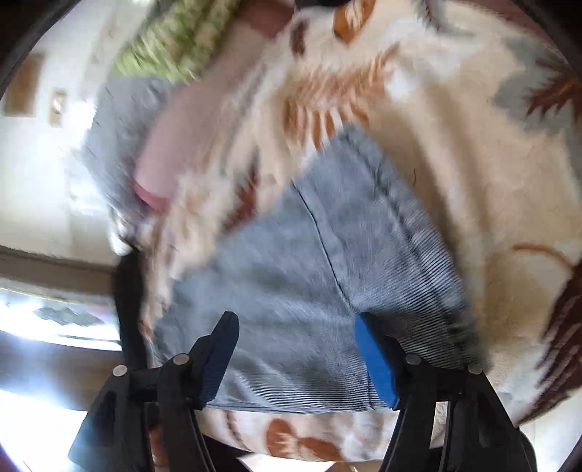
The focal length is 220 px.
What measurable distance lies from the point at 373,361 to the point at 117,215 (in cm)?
106.1

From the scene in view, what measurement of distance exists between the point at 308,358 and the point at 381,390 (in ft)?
0.281

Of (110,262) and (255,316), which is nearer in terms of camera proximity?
(255,316)

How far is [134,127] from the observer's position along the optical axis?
467 mm

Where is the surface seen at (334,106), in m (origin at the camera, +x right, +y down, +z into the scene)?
(0.042, -0.154, 0.193)

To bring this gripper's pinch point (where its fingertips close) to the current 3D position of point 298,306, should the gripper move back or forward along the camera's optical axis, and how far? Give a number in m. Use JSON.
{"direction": "forward", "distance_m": 0.040}

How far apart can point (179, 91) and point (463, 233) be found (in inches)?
26.50

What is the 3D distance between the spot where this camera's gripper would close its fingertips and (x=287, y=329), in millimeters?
52

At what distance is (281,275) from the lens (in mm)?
189

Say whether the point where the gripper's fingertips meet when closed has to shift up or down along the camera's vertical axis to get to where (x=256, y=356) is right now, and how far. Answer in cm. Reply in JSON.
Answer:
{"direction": "down", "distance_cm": 5.7}

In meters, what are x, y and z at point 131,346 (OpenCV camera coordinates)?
(-0.641, 0.364, 0.661)

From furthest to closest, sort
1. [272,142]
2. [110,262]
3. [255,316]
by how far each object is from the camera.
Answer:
[110,262] → [272,142] → [255,316]

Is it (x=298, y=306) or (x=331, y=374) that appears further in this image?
(x=298, y=306)

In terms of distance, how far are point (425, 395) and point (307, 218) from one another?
14.3 cm

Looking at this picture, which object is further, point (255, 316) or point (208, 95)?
point (208, 95)

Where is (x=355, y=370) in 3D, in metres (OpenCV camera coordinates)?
(0.039, 0.072, 0.123)

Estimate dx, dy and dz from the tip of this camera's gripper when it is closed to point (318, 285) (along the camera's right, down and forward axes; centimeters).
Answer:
(1.6, -1.5, 2.9)

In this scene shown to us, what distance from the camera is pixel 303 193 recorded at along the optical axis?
17.3 cm

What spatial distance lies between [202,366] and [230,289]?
0.184 metres

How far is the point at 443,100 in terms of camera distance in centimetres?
11.0

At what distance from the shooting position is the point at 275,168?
243mm

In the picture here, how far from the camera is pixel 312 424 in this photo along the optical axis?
6.18 inches

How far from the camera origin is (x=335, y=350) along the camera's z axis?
0.139 meters

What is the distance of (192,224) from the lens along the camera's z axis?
428mm

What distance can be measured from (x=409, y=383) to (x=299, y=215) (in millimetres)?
143

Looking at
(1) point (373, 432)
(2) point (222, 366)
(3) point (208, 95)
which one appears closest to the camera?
(2) point (222, 366)

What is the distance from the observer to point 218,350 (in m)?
0.087
